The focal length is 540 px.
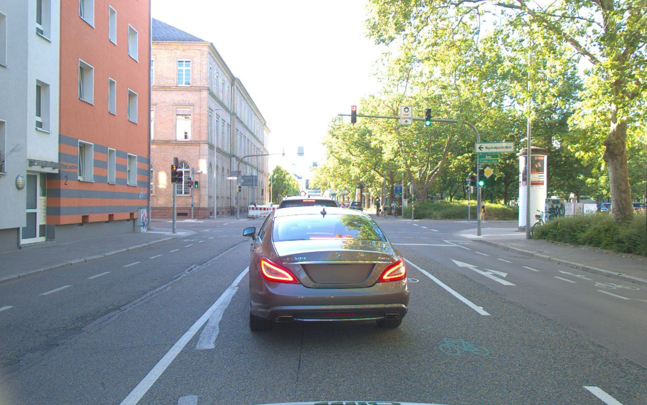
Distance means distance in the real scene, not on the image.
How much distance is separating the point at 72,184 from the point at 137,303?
11.9 m

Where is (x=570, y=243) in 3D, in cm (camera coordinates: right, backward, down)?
(851, -1918, 147)

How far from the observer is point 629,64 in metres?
15.1

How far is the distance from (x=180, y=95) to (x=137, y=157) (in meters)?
19.9

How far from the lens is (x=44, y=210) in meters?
17.7

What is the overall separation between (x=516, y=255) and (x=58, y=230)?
591 inches

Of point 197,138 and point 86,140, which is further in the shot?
point 197,138

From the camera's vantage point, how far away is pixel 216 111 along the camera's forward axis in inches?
1751

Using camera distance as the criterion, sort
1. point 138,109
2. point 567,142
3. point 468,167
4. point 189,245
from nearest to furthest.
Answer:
point 567,142 < point 189,245 < point 138,109 < point 468,167

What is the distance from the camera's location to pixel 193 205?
43776 millimetres

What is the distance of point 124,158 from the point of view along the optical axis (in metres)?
23.7

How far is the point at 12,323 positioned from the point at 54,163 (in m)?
11.6

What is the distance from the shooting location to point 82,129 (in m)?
19.5

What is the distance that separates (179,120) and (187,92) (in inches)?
90.3

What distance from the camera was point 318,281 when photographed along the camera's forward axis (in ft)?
18.5

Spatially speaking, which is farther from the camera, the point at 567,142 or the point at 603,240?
the point at 567,142

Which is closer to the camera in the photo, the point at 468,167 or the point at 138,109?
the point at 138,109

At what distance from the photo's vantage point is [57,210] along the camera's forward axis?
17.9m

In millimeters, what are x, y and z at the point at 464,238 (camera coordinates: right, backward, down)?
(6221, -24885, 1696)

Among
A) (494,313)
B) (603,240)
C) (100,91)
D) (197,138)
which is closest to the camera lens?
(494,313)

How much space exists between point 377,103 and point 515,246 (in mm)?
30565

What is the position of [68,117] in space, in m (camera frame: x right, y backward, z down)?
(-8.77, -18.35, -2.61)

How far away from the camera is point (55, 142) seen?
17.5 m
